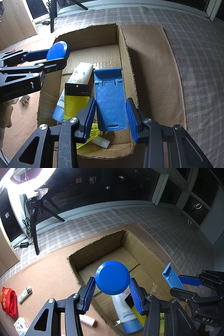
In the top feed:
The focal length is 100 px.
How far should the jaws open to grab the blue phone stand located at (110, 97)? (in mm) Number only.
32
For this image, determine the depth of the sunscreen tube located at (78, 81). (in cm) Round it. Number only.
19
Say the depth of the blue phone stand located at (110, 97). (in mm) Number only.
112
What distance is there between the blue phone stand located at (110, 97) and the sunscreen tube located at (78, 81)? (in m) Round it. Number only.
0.10
